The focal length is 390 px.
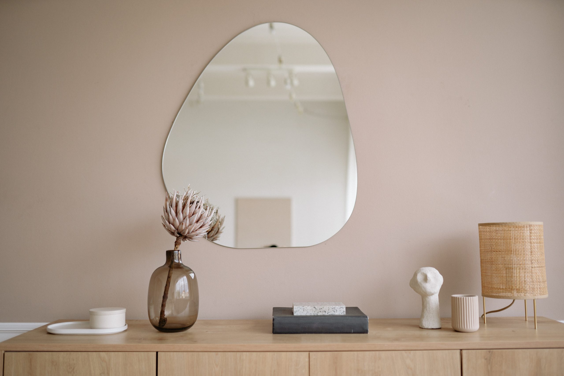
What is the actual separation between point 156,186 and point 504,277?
1.42 meters

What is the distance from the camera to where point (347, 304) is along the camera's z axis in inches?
65.6

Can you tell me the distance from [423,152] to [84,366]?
4.96 feet

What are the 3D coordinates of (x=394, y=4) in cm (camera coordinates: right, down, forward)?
(51, -83, 178)

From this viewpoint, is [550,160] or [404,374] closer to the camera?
[404,374]

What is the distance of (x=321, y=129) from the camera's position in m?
1.73

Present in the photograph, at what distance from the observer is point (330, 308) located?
1395mm

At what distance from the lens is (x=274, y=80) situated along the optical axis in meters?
1.73

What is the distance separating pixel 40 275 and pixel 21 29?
109 cm

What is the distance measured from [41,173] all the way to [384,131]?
151cm

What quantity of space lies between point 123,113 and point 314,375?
51.5 inches

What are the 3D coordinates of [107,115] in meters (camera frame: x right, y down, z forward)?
(-0.76, -0.32, 1.72)

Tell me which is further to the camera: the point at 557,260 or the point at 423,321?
the point at 557,260

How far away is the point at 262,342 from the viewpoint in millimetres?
1254

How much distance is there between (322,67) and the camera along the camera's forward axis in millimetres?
1739

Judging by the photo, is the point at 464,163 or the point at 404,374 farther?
the point at 464,163

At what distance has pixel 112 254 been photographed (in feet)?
5.49

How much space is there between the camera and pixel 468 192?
1.71 meters

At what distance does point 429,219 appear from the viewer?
67.0 inches

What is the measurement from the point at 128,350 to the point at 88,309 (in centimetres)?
53

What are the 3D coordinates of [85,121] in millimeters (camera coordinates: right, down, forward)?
(-858, -290, 1719)
